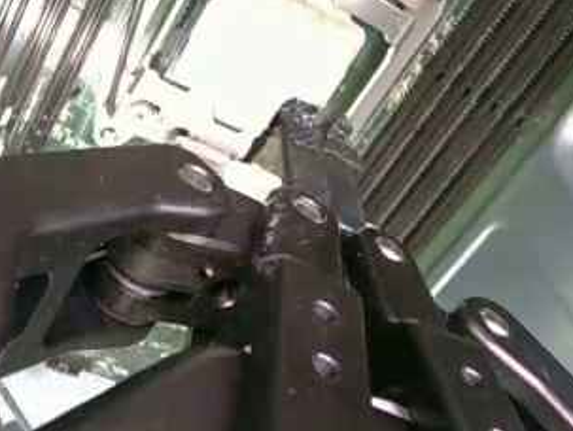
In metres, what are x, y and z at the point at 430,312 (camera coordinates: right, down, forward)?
(0.022, 0.015, 0.115)

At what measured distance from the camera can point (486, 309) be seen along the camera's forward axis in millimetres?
125

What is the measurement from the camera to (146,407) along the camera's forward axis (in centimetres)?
7.4

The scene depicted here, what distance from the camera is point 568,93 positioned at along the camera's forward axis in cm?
23.0

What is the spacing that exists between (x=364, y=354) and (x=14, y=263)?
4.1 centimetres

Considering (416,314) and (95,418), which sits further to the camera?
(416,314)

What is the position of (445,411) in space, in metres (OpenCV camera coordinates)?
(0.018, 0.022, 0.087)

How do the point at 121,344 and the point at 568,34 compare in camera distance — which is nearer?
the point at 121,344

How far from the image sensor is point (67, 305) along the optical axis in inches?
4.06

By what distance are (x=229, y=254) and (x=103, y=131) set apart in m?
0.127

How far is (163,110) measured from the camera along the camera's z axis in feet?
0.702

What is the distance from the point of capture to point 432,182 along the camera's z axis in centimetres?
24.2

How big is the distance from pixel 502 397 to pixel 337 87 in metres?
0.136

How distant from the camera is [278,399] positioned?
0.245 ft

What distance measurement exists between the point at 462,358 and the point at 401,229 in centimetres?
15.3

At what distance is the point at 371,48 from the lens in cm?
21.2

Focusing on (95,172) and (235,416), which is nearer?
(235,416)

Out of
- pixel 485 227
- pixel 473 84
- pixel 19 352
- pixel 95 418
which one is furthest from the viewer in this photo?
pixel 485 227

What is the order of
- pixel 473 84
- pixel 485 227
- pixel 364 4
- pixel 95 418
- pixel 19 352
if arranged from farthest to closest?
pixel 485 227, pixel 473 84, pixel 364 4, pixel 19 352, pixel 95 418

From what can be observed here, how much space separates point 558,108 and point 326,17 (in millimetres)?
81

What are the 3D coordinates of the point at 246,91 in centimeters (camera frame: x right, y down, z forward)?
(-1.1, -3.5, 21.2)

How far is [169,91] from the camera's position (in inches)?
8.31
